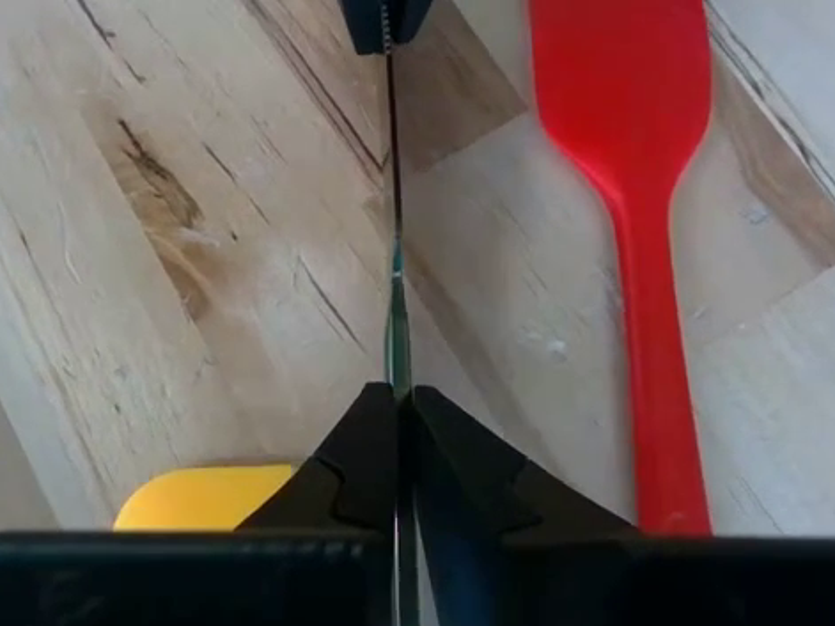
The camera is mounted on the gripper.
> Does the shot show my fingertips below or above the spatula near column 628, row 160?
below
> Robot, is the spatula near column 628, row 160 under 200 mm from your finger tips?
yes
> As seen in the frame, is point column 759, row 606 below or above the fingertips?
below
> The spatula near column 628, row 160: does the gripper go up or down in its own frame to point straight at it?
up
